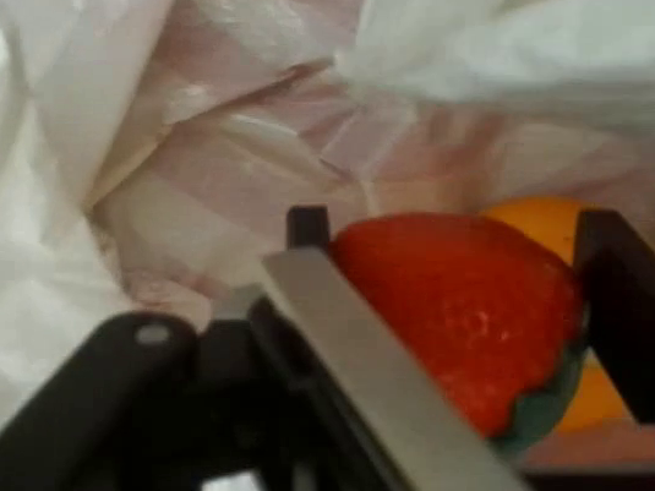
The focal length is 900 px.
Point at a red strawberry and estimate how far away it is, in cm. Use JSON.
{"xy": [470, 290], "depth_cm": 13.8}
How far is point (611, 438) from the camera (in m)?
0.266
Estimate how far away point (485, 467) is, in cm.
8.3
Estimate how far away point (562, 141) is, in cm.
30.1
